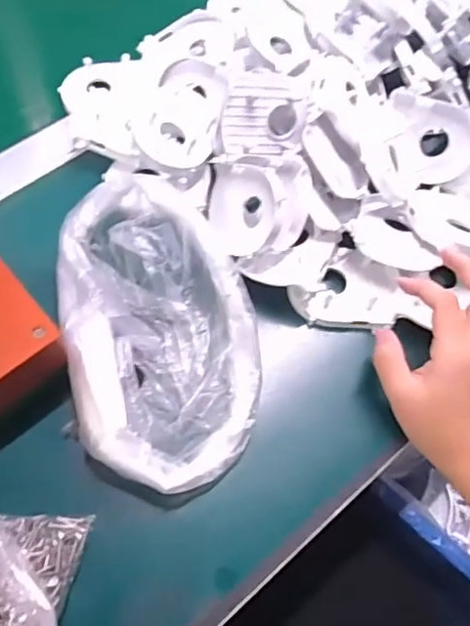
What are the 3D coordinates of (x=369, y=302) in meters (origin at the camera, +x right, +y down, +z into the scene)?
(0.101, -0.008, 0.435)

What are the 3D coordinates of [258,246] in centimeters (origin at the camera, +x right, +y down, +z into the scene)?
(1.6, -4.7, 41.0)

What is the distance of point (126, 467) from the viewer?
0.346 m

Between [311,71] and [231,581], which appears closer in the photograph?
[231,581]

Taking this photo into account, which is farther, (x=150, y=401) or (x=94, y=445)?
(x=150, y=401)

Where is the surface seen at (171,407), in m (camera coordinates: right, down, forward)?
(-0.045, 0.066, 0.398)

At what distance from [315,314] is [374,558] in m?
0.250

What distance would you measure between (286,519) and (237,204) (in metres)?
0.229

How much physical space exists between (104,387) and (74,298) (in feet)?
0.230

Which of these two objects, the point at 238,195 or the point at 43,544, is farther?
the point at 238,195

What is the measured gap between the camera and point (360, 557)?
528mm

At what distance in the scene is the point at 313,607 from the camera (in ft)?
1.691

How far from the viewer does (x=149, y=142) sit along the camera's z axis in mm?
443

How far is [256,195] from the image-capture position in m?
0.418

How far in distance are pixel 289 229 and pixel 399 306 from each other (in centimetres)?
10.1

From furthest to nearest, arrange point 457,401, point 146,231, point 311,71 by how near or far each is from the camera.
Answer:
point 311,71
point 146,231
point 457,401

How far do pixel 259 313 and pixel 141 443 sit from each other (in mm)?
140

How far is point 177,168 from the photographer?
1.475 ft

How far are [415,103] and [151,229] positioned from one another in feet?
0.796

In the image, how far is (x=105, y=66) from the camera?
508 mm

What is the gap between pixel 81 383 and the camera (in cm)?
36.0

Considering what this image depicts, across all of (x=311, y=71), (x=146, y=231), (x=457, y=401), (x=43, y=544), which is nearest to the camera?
(x=43, y=544)

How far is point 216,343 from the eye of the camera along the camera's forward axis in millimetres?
422
